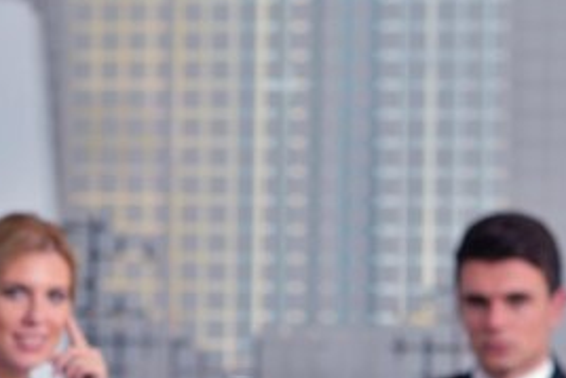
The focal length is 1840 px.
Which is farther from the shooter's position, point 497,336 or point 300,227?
point 300,227

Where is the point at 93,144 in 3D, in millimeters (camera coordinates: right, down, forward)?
(-576, -135, 5629)

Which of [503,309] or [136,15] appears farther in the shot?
[136,15]

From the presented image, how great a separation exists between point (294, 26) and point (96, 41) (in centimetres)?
61

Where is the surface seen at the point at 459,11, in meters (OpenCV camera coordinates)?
(0.52, -0.53, 5.50)

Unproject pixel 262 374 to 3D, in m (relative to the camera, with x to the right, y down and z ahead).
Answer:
(-0.06, 0.57, 5.58)

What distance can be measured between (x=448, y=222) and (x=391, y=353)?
43cm

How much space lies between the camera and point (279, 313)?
5.59 metres

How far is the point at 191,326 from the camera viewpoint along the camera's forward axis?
5.62 meters

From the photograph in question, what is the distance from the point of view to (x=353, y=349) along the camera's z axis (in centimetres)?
553

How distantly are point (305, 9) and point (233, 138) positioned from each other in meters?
0.44

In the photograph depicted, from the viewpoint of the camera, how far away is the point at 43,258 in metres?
3.86

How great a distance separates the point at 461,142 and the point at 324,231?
49 centimetres

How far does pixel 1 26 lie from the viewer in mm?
5356

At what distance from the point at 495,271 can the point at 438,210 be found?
1.17 metres

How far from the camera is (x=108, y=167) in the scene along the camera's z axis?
5629mm

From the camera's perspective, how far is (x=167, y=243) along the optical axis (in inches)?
221

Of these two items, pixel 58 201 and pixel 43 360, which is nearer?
pixel 43 360

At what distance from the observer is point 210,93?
5.59 metres

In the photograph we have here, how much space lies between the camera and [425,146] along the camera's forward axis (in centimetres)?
551

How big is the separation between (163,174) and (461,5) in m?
1.03
